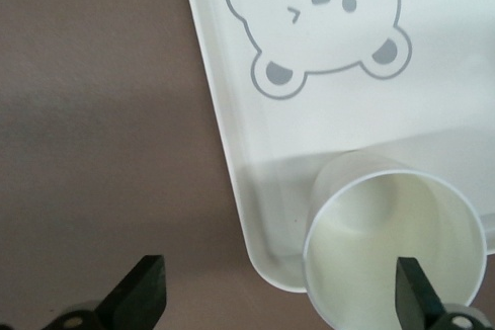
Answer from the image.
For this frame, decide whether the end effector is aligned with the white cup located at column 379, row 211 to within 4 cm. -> no
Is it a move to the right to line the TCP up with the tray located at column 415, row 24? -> yes
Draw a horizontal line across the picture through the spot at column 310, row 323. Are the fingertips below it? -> No.
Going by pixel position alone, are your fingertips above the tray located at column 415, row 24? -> No.
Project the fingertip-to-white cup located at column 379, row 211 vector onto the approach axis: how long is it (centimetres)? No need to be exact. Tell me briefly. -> The white cup located at column 379, row 211: 8 cm.
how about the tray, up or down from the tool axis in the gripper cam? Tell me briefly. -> Direction: up.
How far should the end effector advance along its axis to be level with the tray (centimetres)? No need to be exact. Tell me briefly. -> 7 cm or so.
